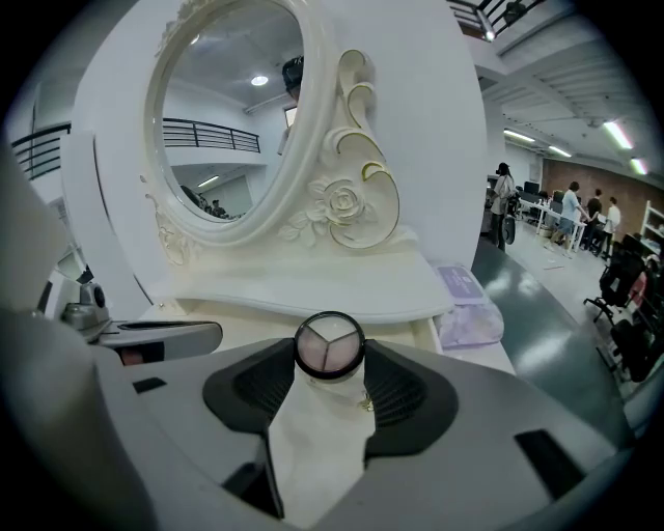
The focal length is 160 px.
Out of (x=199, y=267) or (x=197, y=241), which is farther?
(x=199, y=267)

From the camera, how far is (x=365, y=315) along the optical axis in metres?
0.159

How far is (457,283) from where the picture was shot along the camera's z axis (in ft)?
0.644

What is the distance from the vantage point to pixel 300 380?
0.605 ft

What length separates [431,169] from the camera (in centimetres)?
20.6

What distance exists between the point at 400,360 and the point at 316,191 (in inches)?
9.24

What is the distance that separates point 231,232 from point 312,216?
17.0 cm

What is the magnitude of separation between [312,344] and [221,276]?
0.304 m

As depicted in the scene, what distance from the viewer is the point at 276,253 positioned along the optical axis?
0.991 ft

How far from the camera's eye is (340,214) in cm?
22.0

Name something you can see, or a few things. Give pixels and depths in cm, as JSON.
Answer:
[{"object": "lilac packet", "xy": [467, 306], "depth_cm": 16.3}, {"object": "round black-rimmed compact", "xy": [330, 345], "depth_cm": 9.7}]

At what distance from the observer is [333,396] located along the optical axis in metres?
0.160

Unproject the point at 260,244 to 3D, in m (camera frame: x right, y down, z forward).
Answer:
(-0.139, -0.040, 0.297)

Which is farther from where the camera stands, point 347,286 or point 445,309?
point 347,286

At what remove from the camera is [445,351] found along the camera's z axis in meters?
0.166

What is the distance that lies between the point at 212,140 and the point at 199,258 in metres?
4.618

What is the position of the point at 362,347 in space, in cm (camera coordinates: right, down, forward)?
(2.1, 5.5, 9.4)

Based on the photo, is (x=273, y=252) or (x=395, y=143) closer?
(x=395, y=143)
